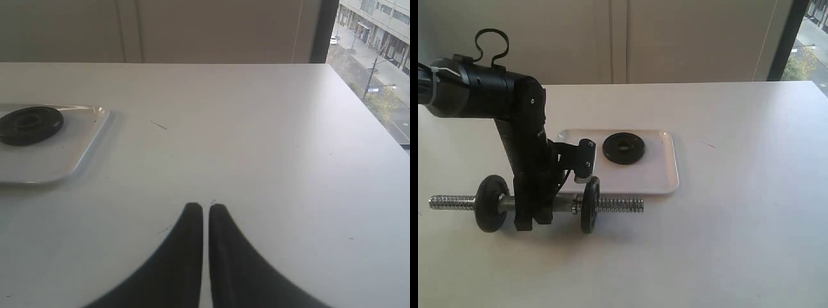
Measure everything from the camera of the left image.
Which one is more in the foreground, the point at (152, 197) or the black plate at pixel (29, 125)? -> point at (152, 197)
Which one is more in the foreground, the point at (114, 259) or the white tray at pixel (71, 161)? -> point at (114, 259)
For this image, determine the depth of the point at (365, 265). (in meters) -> 0.276
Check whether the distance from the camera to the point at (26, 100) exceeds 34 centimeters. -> Yep
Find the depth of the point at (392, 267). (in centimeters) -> 27.4
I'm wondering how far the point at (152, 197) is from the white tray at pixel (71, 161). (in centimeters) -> 13.5
